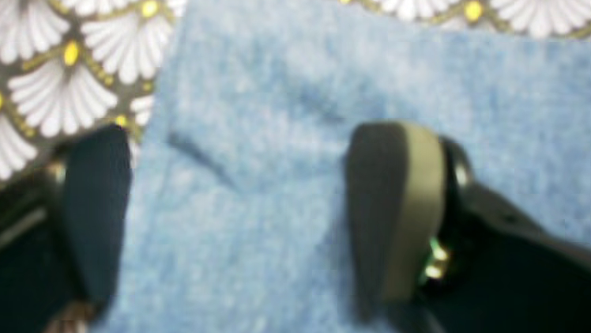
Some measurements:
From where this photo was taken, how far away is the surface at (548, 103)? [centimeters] 12.6 centimeters or so.
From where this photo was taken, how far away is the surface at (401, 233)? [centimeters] 8.2 centimeters or so.
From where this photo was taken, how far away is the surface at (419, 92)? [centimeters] 12.6 centimeters or so.
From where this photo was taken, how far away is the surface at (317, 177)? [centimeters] 11.7 centimeters or so.
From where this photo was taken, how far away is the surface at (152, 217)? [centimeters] 11.1 centimeters or so.
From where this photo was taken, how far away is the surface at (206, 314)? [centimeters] 10.4 centimeters or so.
